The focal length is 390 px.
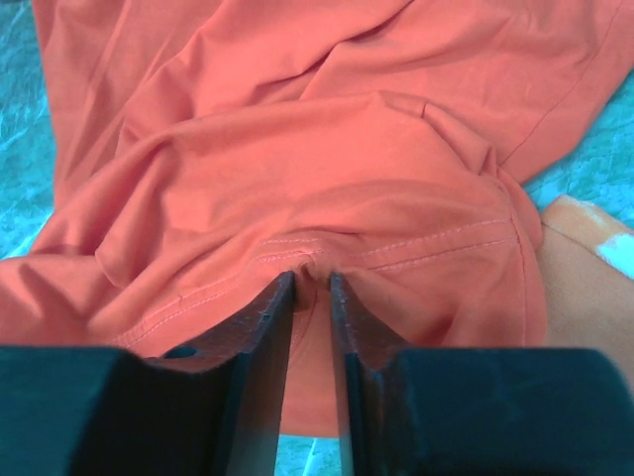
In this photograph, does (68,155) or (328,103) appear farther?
(68,155)

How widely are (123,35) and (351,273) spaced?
0.20 metres

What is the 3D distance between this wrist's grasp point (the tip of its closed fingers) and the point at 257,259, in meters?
0.04

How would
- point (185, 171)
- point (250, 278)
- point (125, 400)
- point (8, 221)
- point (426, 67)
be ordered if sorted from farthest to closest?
point (8, 221) > point (185, 171) > point (426, 67) > point (250, 278) > point (125, 400)

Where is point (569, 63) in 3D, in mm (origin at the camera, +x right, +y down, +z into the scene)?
(117, -83, 185)

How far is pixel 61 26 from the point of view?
226mm

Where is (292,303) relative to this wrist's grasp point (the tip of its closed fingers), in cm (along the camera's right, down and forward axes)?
(-0.8, 0.9, 0.6)

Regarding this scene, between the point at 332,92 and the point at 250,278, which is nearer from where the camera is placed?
the point at 250,278

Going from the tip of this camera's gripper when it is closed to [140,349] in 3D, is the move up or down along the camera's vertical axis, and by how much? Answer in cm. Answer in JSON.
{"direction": "down", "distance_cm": 4.6}

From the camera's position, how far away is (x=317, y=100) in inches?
8.11

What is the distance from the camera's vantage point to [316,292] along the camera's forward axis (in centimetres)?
16.7

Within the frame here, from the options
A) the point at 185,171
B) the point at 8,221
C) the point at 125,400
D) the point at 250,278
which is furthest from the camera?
the point at 8,221

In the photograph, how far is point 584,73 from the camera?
0.18 meters

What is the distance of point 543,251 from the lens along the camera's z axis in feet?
0.54

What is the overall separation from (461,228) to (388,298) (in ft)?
0.13

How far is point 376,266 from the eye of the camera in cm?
16.4

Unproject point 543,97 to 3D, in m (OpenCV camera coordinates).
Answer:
(0.106, -0.067, 0.188)

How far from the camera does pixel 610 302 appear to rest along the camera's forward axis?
155 mm

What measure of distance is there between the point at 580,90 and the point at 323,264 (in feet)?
0.49

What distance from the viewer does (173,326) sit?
0.697 feet

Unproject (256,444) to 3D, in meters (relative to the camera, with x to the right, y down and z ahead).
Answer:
(-0.015, 0.044, 0.082)

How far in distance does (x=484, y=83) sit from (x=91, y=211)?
221 millimetres

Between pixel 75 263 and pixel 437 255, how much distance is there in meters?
0.19

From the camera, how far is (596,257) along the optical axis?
15.7 centimetres

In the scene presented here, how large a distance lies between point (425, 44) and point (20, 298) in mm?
248

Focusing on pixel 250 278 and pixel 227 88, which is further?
pixel 227 88

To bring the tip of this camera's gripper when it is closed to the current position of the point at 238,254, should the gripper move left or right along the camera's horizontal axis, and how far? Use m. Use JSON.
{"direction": "left", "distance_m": 0.038}
